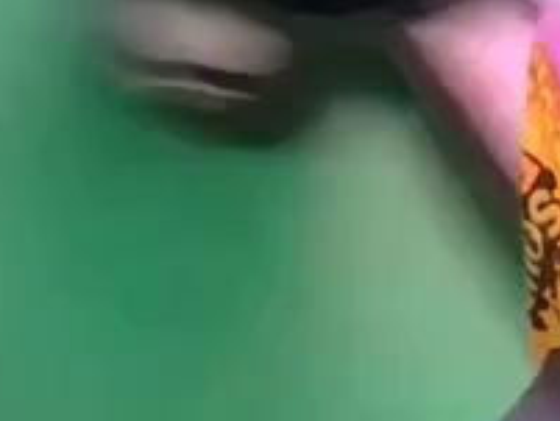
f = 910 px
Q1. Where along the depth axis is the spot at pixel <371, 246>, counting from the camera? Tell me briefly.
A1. Somewhere near 32.9 cm.

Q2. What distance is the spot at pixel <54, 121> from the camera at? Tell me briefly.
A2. The spot at pixel <54, 121> sits about 31.1 cm away.

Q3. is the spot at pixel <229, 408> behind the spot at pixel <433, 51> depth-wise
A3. No

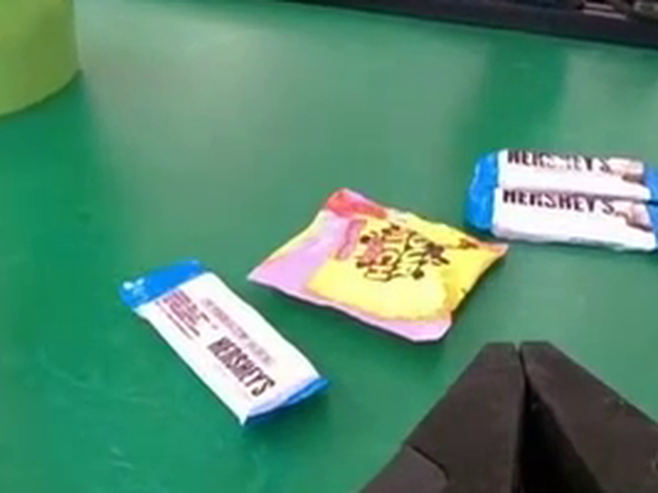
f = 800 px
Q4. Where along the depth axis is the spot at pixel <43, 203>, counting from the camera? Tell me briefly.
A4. Somewhere near 37.5 cm.

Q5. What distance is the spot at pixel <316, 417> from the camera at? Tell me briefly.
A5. The spot at pixel <316, 417> sits about 27.4 cm away.

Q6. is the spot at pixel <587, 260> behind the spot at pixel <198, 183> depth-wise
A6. No

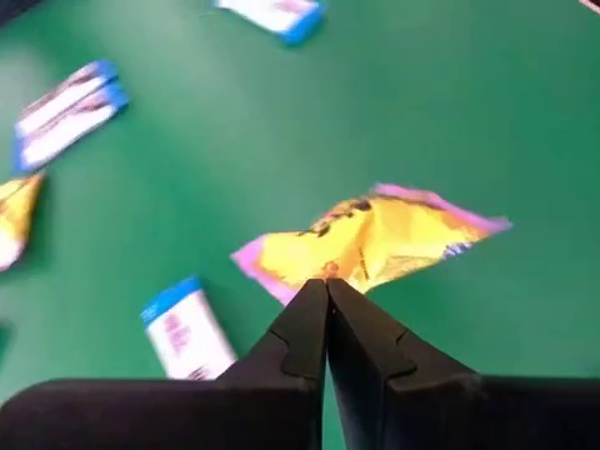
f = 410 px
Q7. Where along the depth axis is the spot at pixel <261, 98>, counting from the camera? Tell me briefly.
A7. Somewhere near 25.9 cm.

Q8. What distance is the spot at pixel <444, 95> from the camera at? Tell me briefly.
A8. The spot at pixel <444, 95> sits about 22.2 cm away.

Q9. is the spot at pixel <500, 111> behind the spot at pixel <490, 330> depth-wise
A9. Yes

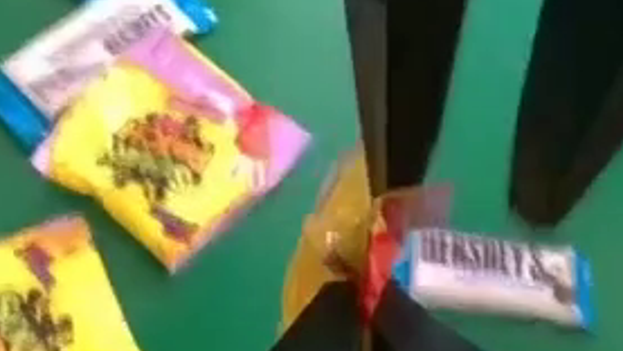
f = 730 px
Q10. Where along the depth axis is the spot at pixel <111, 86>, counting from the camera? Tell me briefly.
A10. Somewhere near 27.6 cm.

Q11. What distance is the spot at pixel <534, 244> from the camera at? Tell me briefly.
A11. The spot at pixel <534, 244> sits about 30.5 cm away.

